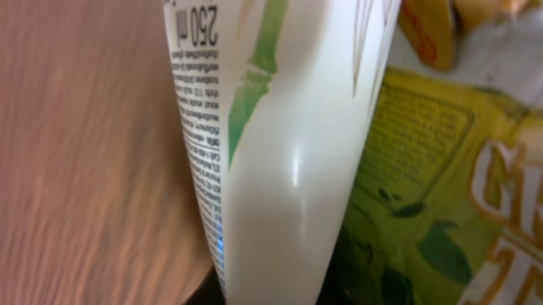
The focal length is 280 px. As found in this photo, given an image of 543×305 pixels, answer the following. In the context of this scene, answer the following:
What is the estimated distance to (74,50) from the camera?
0.100m

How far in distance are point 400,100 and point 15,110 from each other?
14.2 cm

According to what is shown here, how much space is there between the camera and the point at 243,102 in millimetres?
47

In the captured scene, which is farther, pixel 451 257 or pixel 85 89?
pixel 85 89

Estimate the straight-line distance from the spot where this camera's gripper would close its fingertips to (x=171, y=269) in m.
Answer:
0.063

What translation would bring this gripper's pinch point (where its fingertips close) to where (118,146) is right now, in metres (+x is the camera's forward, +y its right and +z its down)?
(0.016, -0.061, -0.037)

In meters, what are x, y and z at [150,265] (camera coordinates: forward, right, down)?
(0.131, -0.057, 0.055)

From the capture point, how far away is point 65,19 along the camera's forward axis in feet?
0.316

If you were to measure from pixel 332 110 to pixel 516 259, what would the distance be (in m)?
0.052

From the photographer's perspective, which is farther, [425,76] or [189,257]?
[189,257]

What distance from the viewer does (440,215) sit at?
0.216 ft

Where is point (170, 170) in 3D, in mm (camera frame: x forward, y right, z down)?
(113, -40, 8)

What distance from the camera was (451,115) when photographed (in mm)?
60

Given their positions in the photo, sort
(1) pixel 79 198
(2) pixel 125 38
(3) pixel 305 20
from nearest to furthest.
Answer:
1. (3) pixel 305 20
2. (2) pixel 125 38
3. (1) pixel 79 198

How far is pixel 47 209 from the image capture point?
0.415ft

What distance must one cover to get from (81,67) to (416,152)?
0.116m

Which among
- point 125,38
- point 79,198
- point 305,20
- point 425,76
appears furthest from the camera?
point 79,198

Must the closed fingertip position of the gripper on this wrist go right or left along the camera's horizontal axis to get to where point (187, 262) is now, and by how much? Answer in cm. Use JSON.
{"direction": "left", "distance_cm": 3.8}

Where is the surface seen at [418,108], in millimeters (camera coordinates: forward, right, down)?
(64, 35, -10)

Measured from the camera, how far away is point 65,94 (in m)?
0.106

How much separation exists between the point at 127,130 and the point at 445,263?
0.113m

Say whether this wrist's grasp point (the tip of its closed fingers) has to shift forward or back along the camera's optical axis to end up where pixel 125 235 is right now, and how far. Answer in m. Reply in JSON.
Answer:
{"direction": "forward", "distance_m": 0.032}

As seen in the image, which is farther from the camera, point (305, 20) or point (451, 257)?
point (451, 257)

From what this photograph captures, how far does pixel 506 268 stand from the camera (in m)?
0.059

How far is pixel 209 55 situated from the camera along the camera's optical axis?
4.7cm

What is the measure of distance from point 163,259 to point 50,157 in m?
0.067

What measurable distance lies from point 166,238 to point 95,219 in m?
0.034
